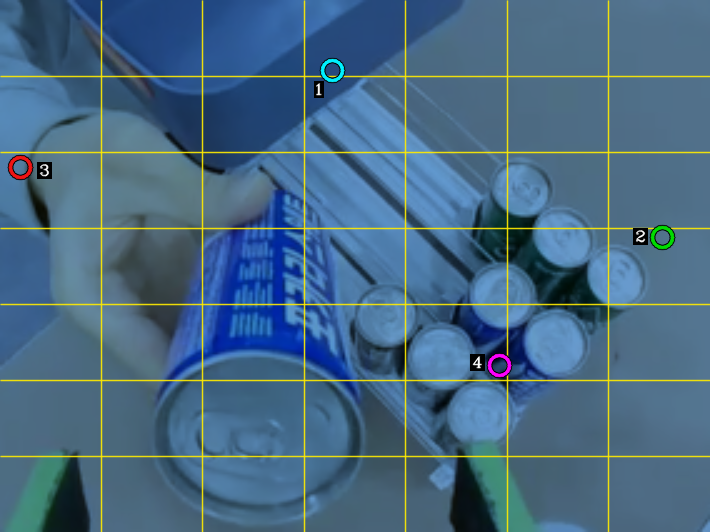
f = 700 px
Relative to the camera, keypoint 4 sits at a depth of 23.3 in.
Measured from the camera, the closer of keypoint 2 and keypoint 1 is keypoint 1.
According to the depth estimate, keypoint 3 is 12.4 in from the camera.
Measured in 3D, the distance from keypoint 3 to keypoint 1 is 8.7 in.
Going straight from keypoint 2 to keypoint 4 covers 10.1 in.
